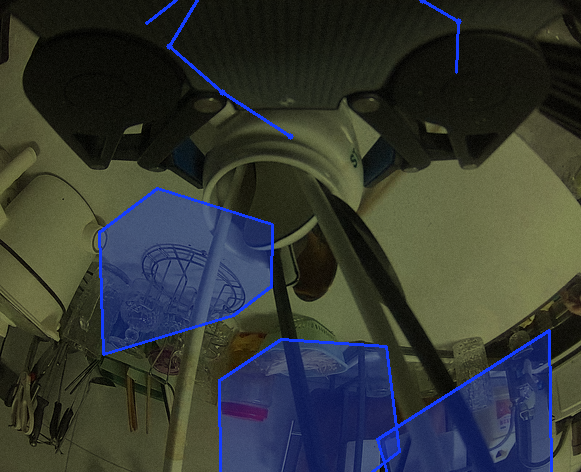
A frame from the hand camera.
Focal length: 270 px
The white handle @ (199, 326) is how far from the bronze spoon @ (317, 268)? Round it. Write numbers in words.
Five centimetres
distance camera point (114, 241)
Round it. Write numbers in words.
Thirty-five centimetres
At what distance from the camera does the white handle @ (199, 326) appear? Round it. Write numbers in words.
Nine centimetres
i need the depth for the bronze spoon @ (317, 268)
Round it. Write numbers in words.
Eleven centimetres
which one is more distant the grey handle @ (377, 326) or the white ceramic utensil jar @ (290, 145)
The white ceramic utensil jar
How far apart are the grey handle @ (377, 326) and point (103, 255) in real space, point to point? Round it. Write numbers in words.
Forty-seven centimetres
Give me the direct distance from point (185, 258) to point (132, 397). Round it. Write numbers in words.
Twenty-nine centimetres
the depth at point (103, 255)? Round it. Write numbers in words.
Thirty-eight centimetres
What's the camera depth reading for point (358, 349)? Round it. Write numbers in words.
Forty-seven centimetres
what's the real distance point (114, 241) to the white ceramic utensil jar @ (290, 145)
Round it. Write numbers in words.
Thirty-seven centimetres
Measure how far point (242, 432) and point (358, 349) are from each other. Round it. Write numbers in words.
Thirty centimetres
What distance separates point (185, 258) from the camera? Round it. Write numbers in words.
Thirty-five centimetres
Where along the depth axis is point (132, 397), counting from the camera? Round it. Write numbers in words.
Thirty-seven centimetres
